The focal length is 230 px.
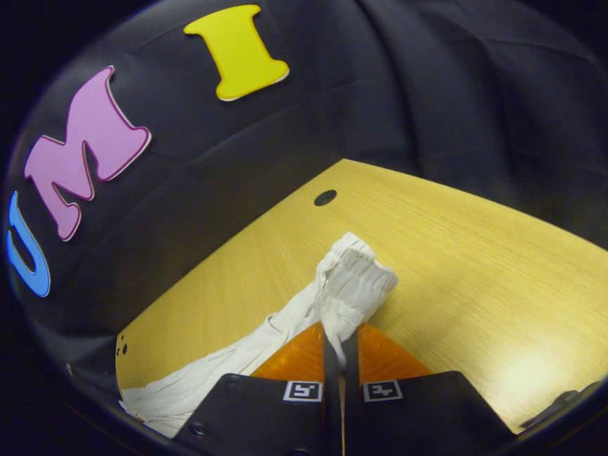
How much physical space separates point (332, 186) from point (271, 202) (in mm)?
160

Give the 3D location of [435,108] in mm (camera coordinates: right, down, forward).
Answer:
(310, -339, 411)

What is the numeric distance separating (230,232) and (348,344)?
48.5 centimetres

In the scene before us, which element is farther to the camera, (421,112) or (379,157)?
(379,157)

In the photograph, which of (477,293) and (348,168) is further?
(348,168)

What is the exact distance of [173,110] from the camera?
0.321 meters

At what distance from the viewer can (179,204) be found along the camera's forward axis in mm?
436

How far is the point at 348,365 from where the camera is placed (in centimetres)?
8.4

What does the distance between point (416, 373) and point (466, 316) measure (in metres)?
0.140

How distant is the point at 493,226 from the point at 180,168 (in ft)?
1.760

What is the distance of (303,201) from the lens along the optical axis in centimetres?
50.4

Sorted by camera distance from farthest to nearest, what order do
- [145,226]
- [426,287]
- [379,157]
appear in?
[379,157], [145,226], [426,287]

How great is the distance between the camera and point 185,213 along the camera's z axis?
0.454m

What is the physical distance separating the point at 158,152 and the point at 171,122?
0.224 ft

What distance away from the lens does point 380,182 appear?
1.322 ft

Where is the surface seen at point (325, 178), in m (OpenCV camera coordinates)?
(0.051, -0.138, 0.536)

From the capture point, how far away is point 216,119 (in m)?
0.378

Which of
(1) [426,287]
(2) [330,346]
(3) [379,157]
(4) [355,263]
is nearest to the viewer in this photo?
(2) [330,346]

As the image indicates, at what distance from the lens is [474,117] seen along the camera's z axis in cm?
34.2

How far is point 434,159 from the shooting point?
1.666 feet

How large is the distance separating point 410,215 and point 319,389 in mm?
295

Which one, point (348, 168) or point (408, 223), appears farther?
point (348, 168)

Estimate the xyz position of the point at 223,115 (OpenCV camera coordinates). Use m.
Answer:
(-0.172, -0.251, 0.382)
